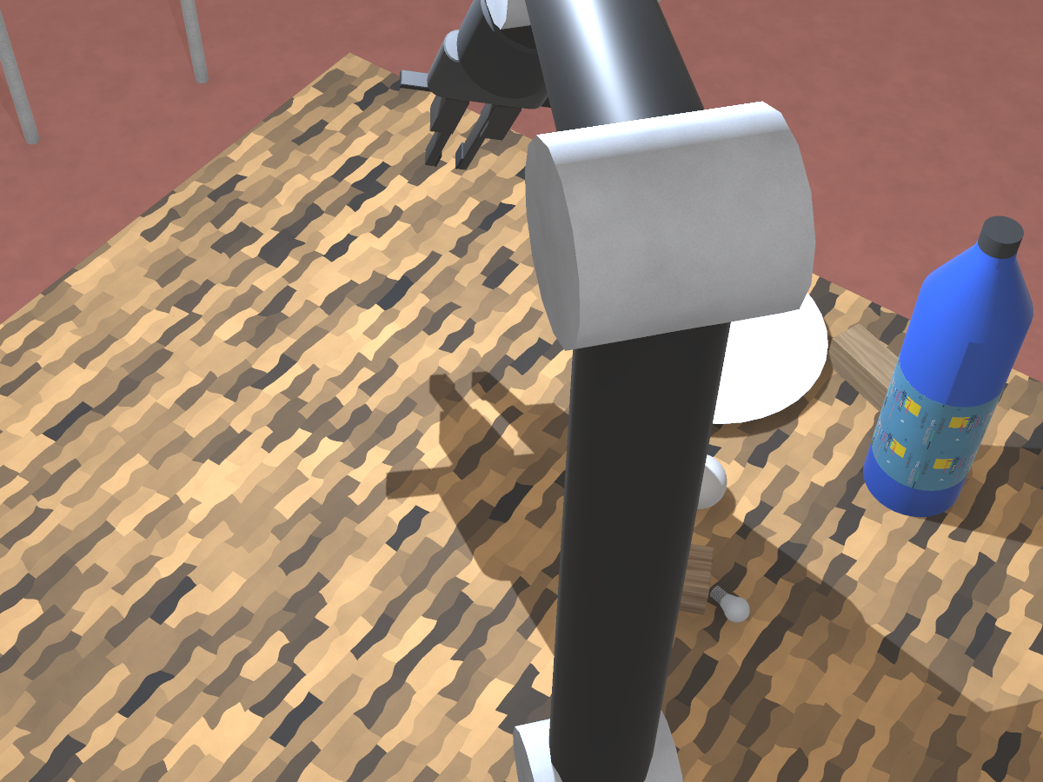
Can you tell how far the block at (863, 363) is from the camera? (Unit: m) Just the number. 1.38
How far does the camera sit from the bulb at (731, 605)? (Unit: m) Just the number. 1.22
So how far is the bottle at (950, 374) from the block at (863, 363)? (Unit: m) Just the number. 0.21
How far from the camera would you say the bottle at (950, 374) is? (Unit: m) Just the number. 1.17
